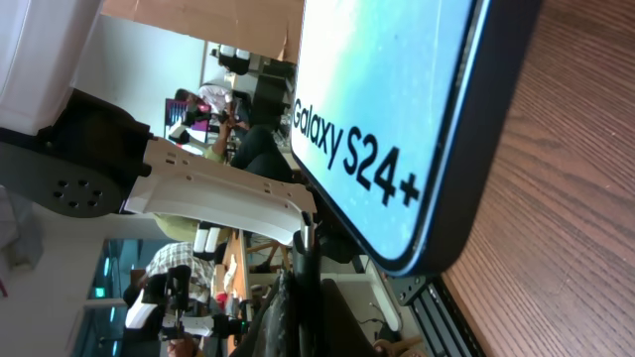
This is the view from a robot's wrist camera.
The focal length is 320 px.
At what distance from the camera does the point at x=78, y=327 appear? The picture puts the point at x=78, y=327 at a depth of 3.90 m.
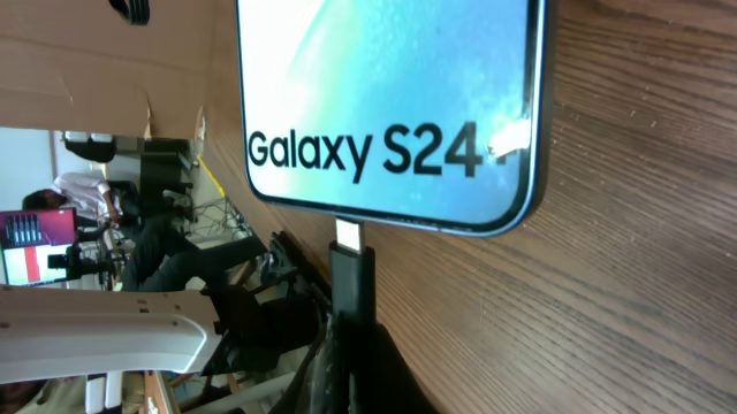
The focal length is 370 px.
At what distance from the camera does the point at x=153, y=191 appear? The picture puts the point at x=153, y=191 at a depth of 3.52 m.
